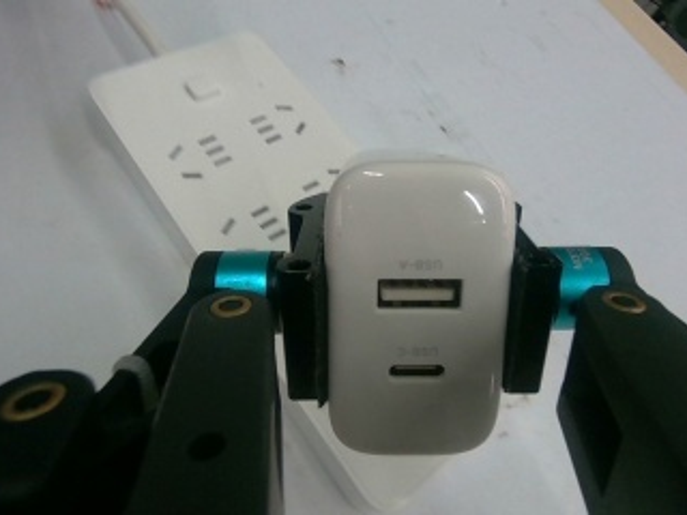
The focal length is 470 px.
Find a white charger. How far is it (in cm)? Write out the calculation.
Pixel: (421, 219)
Opposite edges: (329, 306), (505, 306)
Apparent size = 505 − 329 = 176 px
Actual size ≈ 3.1 cm
Distance = focal length × actual size ÷ apparent size = 470 × 3.1 ÷ 176 = 8.3 cm
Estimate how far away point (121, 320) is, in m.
0.188
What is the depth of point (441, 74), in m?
0.296
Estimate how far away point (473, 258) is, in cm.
7.9
